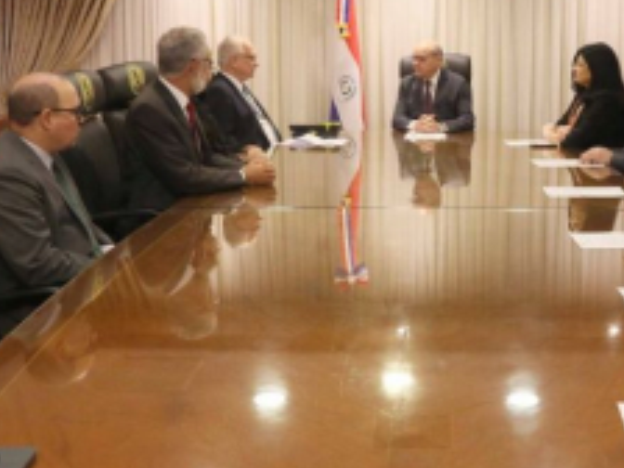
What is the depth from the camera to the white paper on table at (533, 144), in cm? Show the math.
Edges: (503, 143), (554, 143)
Real size across the view ≈ 25.0 cm
Size in the image = 554 - 503 = 51 px
Focal length ≈ 1030 px
Distance = focal length × real size / size in the image = 1030 × 25.0 / 51 = 504.9 cm
